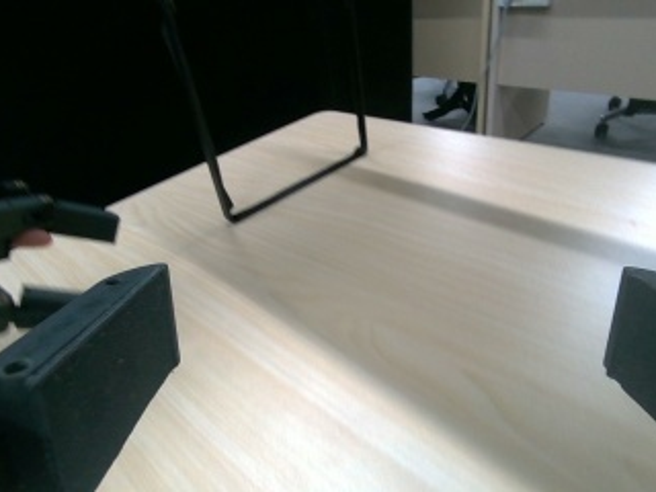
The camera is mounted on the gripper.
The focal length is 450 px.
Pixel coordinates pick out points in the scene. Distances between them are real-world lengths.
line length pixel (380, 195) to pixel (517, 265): 145 mm
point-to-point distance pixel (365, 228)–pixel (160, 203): 216 mm
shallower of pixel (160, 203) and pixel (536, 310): pixel (536, 310)
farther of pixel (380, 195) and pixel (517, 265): pixel (380, 195)
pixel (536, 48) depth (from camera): 1441 mm
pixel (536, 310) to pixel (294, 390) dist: 146 mm
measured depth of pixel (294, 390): 235 mm
